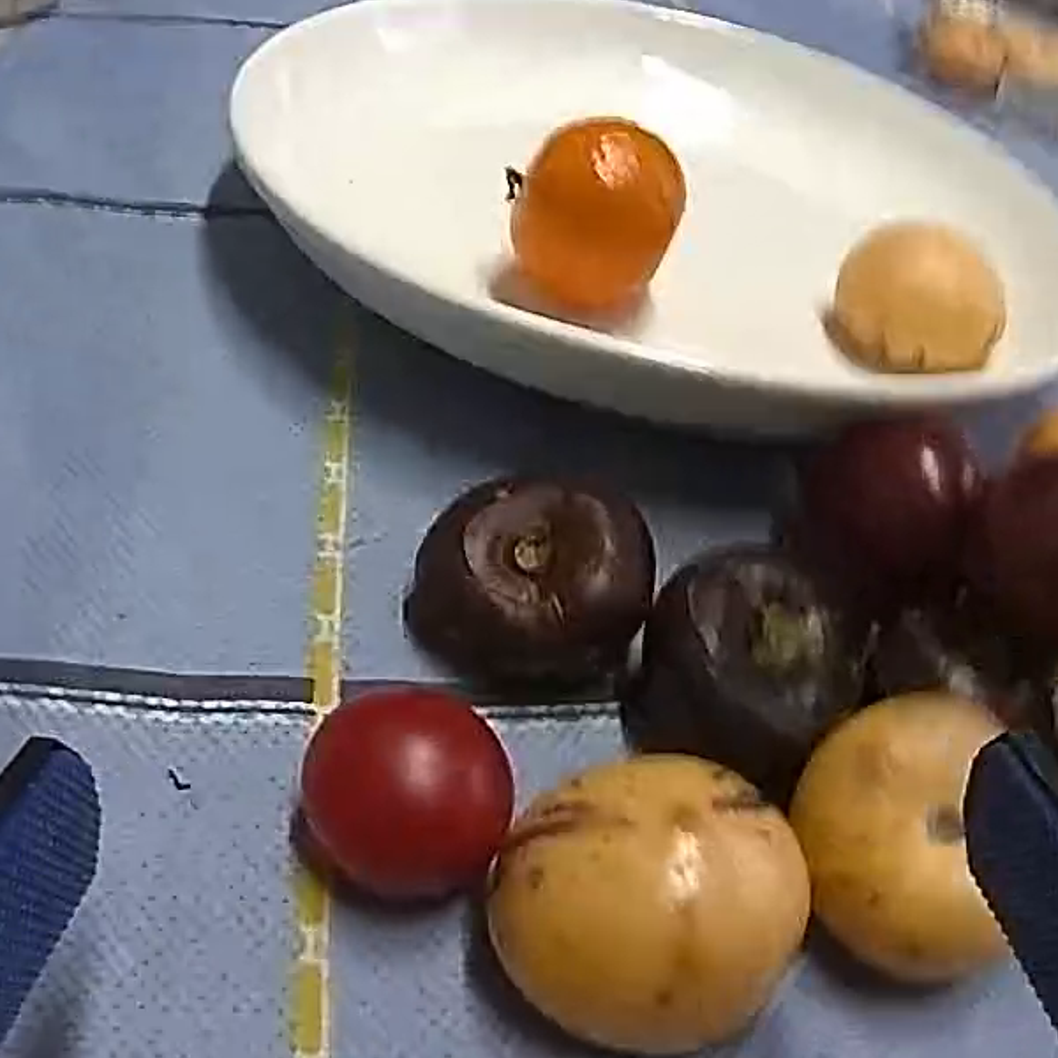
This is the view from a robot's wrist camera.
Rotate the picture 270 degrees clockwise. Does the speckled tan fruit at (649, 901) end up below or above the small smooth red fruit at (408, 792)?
above
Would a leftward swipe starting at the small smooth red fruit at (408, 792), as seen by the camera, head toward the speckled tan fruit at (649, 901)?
no
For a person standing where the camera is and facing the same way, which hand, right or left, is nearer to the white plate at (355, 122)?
left
